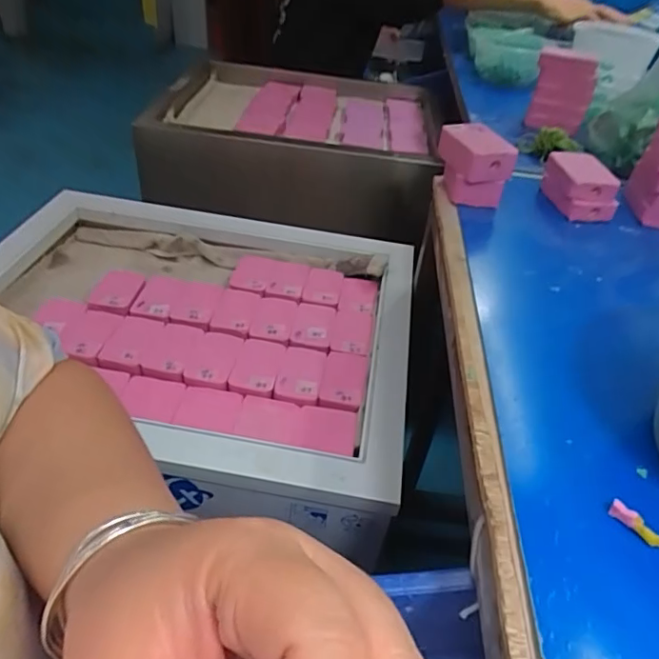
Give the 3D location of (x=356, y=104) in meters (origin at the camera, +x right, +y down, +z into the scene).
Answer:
(0.054, -0.448, 1.058)

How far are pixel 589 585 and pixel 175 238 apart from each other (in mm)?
626

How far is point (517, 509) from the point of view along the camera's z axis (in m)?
0.266

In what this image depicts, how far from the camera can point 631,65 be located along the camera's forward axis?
76.0 cm

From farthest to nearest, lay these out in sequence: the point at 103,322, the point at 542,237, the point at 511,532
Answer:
the point at 103,322 → the point at 542,237 → the point at 511,532

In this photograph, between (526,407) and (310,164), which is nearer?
(526,407)

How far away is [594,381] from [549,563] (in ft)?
0.459

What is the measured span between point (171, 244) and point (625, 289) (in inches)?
21.30

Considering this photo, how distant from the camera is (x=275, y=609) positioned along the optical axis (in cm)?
11.3

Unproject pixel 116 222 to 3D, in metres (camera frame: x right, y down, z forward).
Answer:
(-0.292, -0.147, 0.731)

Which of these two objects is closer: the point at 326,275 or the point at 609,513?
the point at 609,513

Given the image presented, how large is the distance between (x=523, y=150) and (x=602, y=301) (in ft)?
0.960

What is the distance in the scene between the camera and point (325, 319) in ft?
2.057

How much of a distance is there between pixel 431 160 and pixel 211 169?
1.127ft

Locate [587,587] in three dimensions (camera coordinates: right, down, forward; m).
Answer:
(0.114, 0.114, 0.235)

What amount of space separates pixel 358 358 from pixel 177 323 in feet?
0.673

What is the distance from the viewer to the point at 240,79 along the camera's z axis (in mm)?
1085

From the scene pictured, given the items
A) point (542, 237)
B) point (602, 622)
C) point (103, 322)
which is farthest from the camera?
point (103, 322)

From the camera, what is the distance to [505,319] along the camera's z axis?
1.223 ft

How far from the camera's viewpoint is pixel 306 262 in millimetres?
706

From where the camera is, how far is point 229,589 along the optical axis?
0.122 meters

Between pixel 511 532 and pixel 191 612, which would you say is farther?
pixel 511 532

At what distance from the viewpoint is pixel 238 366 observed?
1.799 ft
